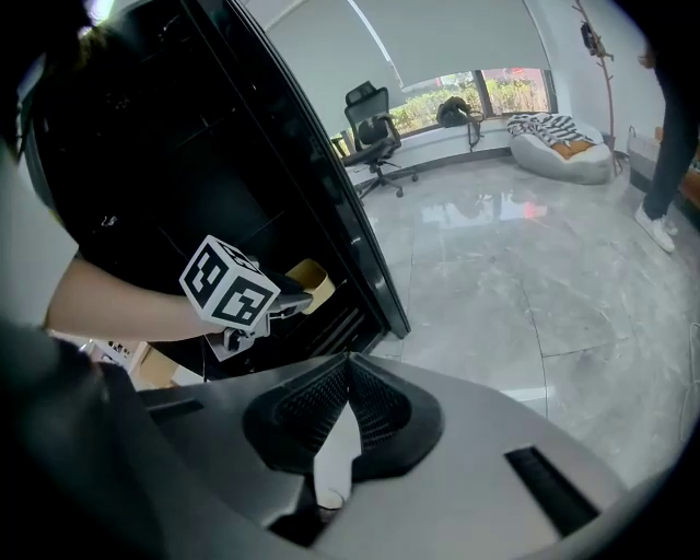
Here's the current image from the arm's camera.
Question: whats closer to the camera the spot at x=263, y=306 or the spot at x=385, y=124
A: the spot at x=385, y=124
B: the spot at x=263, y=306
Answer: B

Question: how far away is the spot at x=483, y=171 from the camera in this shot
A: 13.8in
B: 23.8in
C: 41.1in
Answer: C

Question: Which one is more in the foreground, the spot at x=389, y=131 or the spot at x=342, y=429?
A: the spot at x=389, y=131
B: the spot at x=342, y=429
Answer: B

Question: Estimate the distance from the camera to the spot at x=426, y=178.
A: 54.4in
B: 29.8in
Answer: A

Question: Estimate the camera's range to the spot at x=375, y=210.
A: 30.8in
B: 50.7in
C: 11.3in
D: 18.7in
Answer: B

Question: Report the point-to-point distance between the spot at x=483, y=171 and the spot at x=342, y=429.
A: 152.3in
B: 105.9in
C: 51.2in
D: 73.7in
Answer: D

